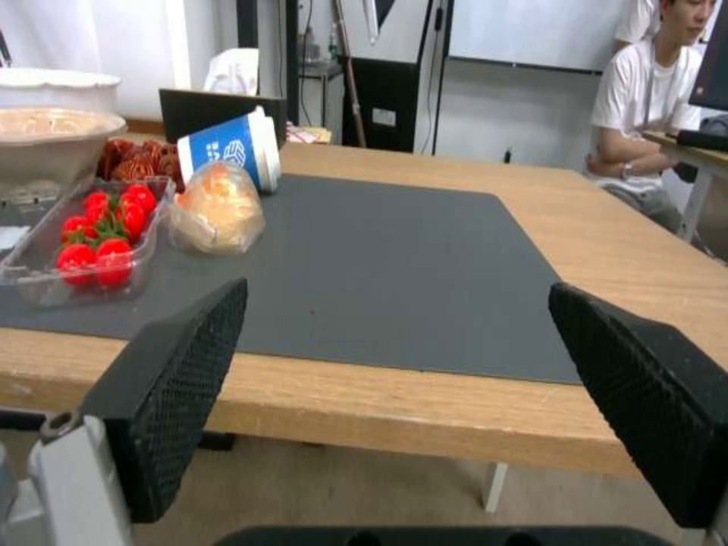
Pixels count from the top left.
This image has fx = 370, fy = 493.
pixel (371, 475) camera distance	42.8 in
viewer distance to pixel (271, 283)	12.6 in
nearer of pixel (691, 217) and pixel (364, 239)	pixel (364, 239)
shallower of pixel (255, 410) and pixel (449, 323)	pixel (255, 410)
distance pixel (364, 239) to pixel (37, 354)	11.1 in
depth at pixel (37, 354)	9.3 in
